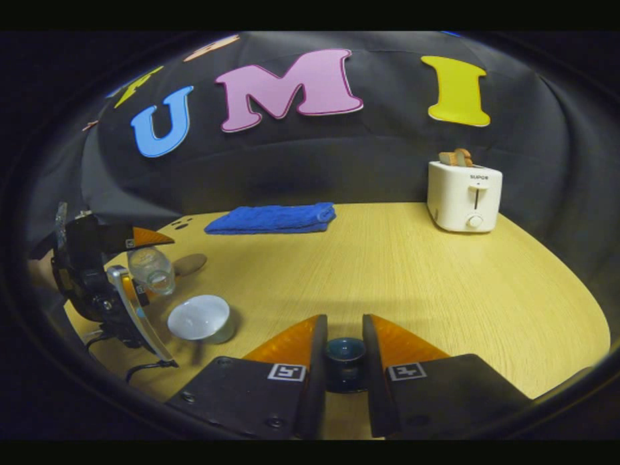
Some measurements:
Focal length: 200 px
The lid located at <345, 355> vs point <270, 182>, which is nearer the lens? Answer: the lid located at <345, 355>
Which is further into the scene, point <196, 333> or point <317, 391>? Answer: Point <196, 333>.
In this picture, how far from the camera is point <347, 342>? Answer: I'd estimate 108 mm.
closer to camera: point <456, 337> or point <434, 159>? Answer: I'd say point <456, 337>.
